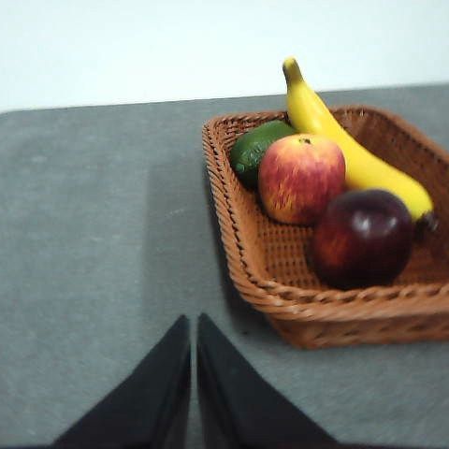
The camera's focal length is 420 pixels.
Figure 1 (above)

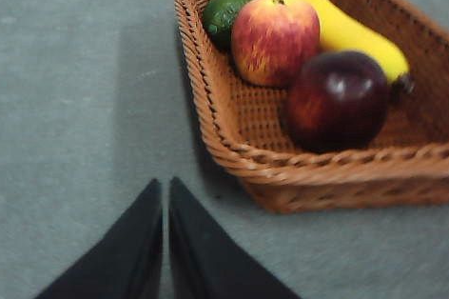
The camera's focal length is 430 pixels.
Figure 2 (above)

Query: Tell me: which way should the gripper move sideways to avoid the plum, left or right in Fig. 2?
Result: left
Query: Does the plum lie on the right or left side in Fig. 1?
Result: right
